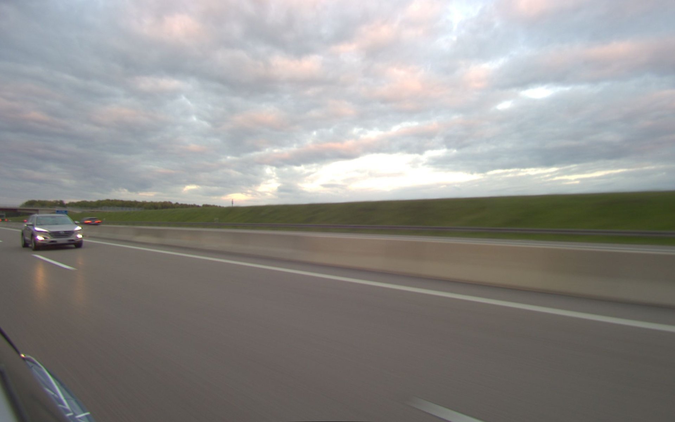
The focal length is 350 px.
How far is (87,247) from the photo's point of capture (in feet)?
58.2

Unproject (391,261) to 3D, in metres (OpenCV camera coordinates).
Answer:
(1.46, 1.25, 8.68)

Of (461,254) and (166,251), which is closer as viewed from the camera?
(461,254)

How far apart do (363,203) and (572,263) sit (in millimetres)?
34507

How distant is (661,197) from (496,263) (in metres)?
24.7

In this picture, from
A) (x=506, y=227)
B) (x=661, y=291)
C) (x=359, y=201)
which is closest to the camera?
(x=661, y=291)

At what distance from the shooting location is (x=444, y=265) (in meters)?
7.76

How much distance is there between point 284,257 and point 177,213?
66.8m

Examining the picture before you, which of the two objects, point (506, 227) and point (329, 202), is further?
point (329, 202)

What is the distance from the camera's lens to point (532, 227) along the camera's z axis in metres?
25.9

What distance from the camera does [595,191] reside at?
27.0 meters

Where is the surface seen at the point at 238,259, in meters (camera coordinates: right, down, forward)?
(-3.16, 1.63, 11.77)

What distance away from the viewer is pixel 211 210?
6321 centimetres

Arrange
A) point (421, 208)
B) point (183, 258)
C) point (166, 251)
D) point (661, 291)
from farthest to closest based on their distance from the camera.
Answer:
point (421, 208)
point (166, 251)
point (183, 258)
point (661, 291)

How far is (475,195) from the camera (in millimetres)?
32366

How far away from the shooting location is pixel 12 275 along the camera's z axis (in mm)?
9075

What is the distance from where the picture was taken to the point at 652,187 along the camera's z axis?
24.9 m

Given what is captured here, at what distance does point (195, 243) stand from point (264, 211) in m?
36.5

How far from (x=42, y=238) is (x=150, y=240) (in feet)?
18.7

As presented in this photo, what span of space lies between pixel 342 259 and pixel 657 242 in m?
19.4

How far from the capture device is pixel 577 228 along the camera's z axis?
2396 cm

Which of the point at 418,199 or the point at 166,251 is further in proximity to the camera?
the point at 418,199

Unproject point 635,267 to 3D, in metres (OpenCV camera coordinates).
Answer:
(4.92, 0.91, 5.70)
